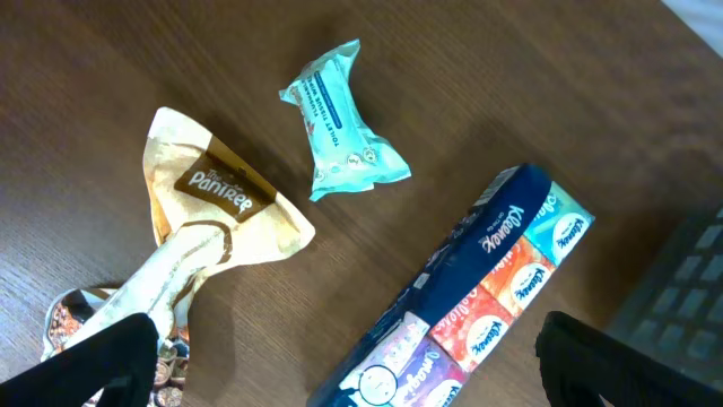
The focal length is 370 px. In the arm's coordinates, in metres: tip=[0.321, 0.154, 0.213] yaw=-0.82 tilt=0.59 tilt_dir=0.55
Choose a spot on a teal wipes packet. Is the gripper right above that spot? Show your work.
Teal wipes packet: pixel (357, 162)
Where the gripper would land: (325, 273)
Error right in the picture ≈ 0.022 m
Error up in the picture ≈ 0.088 m
Picture right, in the arm's axes = (cos(yaw), sin(yaw)) = (cos(-0.82), sin(-0.82)) = (0.682, -0.731)
Picture up, in the arm's axes = (-sin(yaw), cos(yaw)) = (0.731, 0.682)
Move = error right × picture right + error up × picture up = 0.022 × (0.682, -0.731) + 0.088 × (0.731, 0.682) = (0.079, 0.044) m
Goal = tip + move = (0.321, 0.154) + (0.079, 0.044) = (0.400, 0.198) m
Distance to move = √(0.079² + 0.044²) = 0.090 m
Lined up (within 0.02 m)? 0.090 ≥ 0.02, so no
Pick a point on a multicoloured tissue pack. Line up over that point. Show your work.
Multicoloured tissue pack: pixel (408, 366)
Where the gripper would land: (325, 273)
Error right in the picture ≈ 0.058 m
Error up in the picture ≈ -0.061 m
Picture right, in the arm's axes = (cos(yaw), sin(yaw)) = (cos(-0.82), sin(-0.82)) = (0.682, -0.731)
Picture up, in the arm's axes = (-sin(yaw), cos(yaw)) = (0.731, 0.682)
Move = error right × picture right + error up × picture up = 0.058 × (0.682, -0.731) + (-0.061) × (0.731, 0.682) = (-0.005, -0.084) m
Goal = tip + move = (0.321, 0.154) + (-0.005, -0.084) = (0.316, 0.070) m
Distance to move = √((-0.005)² + (-0.084)²) = 0.084 m
Lined up to begin with (within 0.02 m)? 0.084 ≥ 0.02, so no
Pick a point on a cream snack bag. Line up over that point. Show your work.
Cream snack bag: pixel (229, 225)
Where the gripper would land: (325, 273)
Error right in the picture ≈ -0.072 m
Error up in the picture ≈ 0.039 m
Picture right, in the arm's axes = (cos(yaw), sin(yaw)) = (cos(-0.82), sin(-0.82)) = (0.682, -0.731)
Picture up, in the arm's axes = (-sin(yaw), cos(yaw)) = (0.731, 0.682)
Move = error right × picture right + error up × picture up = -0.072 × (0.682, -0.731) + 0.039 × (0.731, 0.682) = (-0.021, 0.079) m
Goal = tip + move = (0.321, 0.154) + (-0.021, 0.079) = (0.300, 0.233) m
Distance to move = √((-0.021)² + 0.079²) = 0.082 m
Lined up to begin with (within 0.02 m)? 0.082 ≥ 0.02, so no
